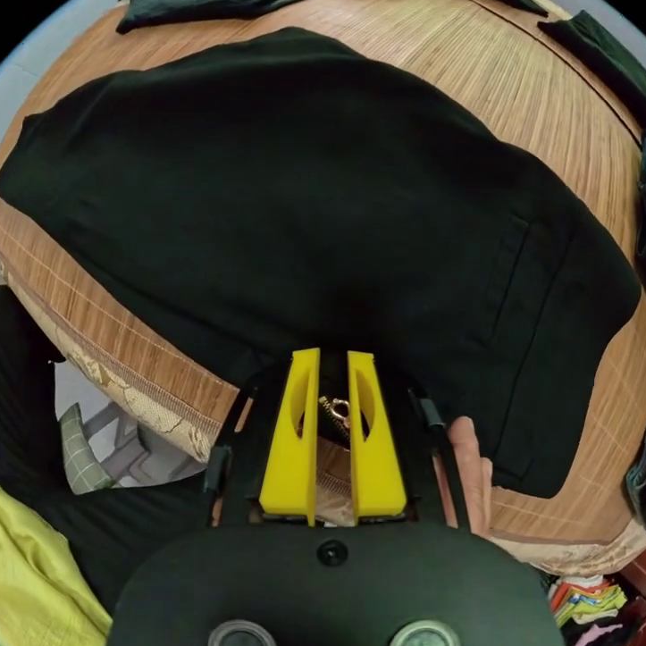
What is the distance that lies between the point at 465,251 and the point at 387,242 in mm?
71

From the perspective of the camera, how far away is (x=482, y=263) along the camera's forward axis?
0.648 ft

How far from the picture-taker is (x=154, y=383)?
9.51 inches

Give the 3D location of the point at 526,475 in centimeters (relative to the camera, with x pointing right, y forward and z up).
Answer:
(22.3, 18.1, -15.7)

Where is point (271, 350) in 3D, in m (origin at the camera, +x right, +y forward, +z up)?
(-0.046, 0.220, -0.024)

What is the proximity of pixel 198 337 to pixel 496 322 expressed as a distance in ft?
0.915

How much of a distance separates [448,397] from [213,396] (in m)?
0.232

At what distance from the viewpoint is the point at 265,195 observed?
0.686ft

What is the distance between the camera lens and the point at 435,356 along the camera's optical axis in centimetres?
20.5

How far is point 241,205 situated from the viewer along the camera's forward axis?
8.30 inches

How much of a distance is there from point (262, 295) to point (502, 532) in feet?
1.525

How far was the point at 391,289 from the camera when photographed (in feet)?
0.676

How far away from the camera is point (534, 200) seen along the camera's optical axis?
0.186 meters

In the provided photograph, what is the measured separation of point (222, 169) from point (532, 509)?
0.585m

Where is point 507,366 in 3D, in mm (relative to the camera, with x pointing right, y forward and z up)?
(174, 195, -35)

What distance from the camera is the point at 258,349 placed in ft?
0.728

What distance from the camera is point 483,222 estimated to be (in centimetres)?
19.6

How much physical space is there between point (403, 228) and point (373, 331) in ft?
0.305
